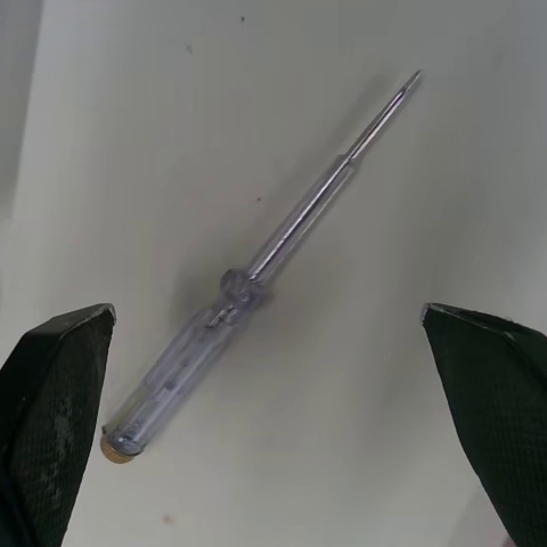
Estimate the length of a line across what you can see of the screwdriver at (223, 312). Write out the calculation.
Actual size ≈ 13.7 cm
Endpoints: (109, 458), (407, 79)
Apparent size = √((407 - 109)² + (458 - 79)²) = 482 px
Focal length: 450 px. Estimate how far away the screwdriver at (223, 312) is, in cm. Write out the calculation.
Depth = focal length · actual size / apparent size = 450 · 13.7 / 482 = 12.8 cm
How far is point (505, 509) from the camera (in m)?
0.074
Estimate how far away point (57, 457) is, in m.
0.068
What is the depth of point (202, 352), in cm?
13.0
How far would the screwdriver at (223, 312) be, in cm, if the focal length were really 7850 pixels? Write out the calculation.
Depth = focal length · actual size / apparent size = 7850 · 13.7 / 482 = 223.1 cm
